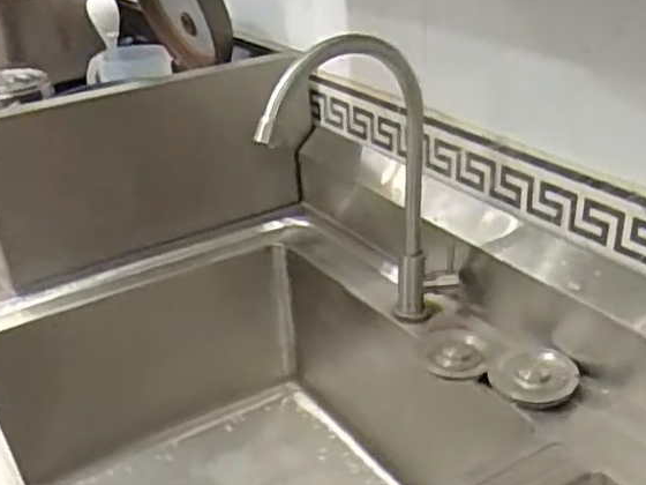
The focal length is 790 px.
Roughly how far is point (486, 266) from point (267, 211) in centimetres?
39.0

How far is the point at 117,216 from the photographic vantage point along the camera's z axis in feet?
3.738

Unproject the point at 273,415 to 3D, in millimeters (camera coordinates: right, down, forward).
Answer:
(-70, 246, 1119)

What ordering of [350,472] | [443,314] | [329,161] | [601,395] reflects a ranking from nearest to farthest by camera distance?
[601,395], [443,314], [350,472], [329,161]

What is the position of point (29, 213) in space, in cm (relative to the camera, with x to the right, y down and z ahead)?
(-40.4, -4.0, 110.1)

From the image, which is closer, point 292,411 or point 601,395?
point 601,395

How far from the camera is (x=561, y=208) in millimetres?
791

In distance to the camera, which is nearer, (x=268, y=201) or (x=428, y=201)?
(x=428, y=201)

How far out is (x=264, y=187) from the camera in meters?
1.146

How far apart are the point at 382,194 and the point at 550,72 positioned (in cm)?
30.1

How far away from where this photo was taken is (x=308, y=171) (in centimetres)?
114.1

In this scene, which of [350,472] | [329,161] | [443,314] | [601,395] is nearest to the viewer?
[601,395]

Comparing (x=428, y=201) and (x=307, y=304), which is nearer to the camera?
(x=428, y=201)

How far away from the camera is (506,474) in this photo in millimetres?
652

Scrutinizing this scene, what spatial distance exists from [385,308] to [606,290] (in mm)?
256

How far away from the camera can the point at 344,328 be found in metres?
1.054

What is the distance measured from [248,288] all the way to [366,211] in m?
0.194

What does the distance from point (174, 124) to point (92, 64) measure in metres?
0.432

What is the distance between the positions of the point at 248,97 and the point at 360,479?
51.8 centimetres

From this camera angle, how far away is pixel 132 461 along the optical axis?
1.058 metres

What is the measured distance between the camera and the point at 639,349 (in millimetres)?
722

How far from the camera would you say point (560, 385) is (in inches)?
29.13

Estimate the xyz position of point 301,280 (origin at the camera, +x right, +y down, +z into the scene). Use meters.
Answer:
(-0.029, 0.051, 1.067)
